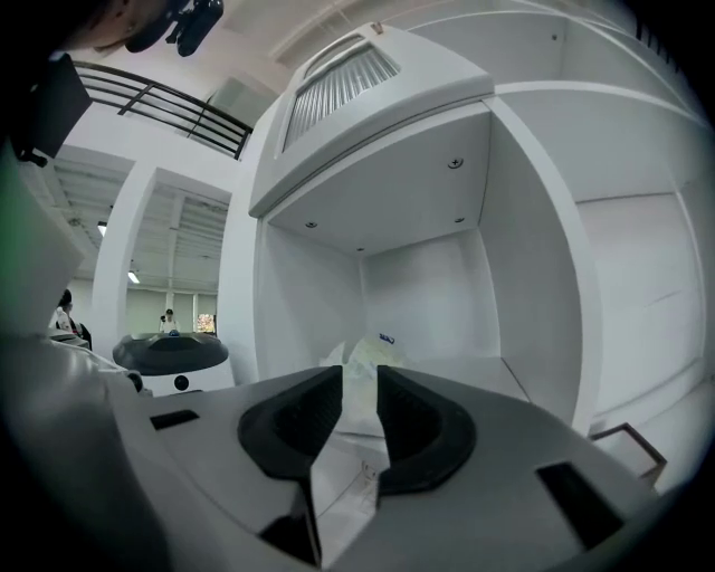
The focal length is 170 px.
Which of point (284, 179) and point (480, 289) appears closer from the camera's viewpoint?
point (284, 179)

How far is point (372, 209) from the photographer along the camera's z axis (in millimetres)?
198

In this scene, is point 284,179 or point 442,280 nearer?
point 284,179

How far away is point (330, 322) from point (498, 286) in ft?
0.88

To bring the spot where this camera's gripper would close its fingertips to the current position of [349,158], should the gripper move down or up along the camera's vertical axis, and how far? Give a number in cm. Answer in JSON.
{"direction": "up", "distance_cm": 16.5}

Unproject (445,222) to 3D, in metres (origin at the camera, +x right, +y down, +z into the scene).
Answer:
(0.135, -0.097, 0.239)

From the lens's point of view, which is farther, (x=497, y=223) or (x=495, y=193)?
(x=497, y=223)

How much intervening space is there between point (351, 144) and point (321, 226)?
0.390 ft

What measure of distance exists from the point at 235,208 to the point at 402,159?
1.59m

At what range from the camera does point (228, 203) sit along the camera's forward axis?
1.45m

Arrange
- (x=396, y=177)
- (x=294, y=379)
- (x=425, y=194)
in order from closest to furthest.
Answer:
(x=294, y=379)
(x=396, y=177)
(x=425, y=194)

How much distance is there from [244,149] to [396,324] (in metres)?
2.70

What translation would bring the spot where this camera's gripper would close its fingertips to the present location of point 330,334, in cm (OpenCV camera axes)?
(-3.9, 2.7, 15.6)

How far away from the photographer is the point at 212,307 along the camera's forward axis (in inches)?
188.09

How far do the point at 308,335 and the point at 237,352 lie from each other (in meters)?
0.95

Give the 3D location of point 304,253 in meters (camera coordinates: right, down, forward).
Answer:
(-0.082, -0.048, 0.243)

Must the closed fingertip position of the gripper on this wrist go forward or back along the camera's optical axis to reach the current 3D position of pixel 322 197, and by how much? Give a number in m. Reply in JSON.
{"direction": "forward", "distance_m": 0.060}

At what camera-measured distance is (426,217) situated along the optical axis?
0.22 metres

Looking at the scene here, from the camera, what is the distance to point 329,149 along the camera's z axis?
127 millimetres

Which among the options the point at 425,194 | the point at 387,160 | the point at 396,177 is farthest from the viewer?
the point at 425,194

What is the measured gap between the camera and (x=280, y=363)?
0.600 feet

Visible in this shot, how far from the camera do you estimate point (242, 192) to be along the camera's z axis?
1.10 metres

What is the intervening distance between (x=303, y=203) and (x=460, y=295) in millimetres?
287

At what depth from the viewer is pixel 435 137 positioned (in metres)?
0.10

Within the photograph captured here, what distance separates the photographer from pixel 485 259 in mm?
252

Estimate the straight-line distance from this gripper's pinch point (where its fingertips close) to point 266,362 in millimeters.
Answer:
125

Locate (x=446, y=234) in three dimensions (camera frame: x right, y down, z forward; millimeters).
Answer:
(158, -92, 278)
